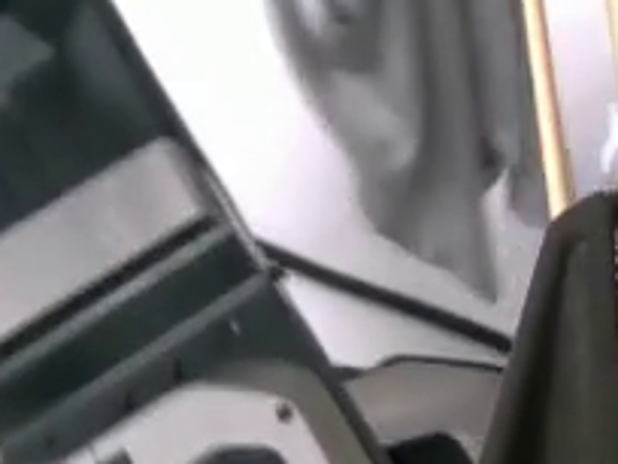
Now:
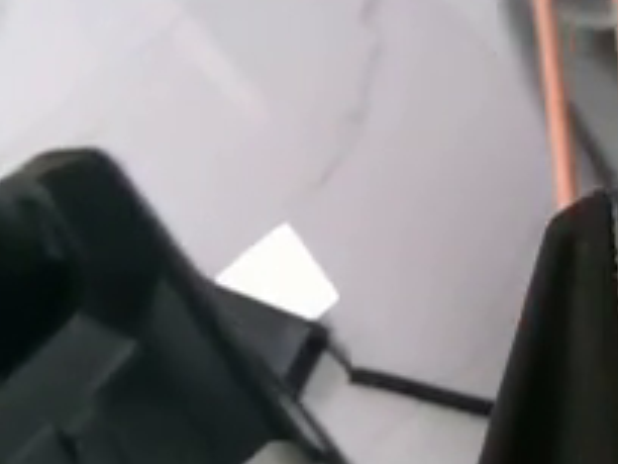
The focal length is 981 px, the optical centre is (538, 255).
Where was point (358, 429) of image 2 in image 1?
hidden
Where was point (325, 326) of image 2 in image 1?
hidden
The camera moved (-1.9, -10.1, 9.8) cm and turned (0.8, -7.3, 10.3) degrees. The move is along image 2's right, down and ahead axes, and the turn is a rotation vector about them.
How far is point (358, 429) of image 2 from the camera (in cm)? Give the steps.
Match in image 1: hidden, so can't triangulate
Estimated depth ≈ 121.1 cm
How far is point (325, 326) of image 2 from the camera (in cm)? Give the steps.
Match in image 1: hidden, so can't triangulate
Estimated depth ≈ 127.6 cm
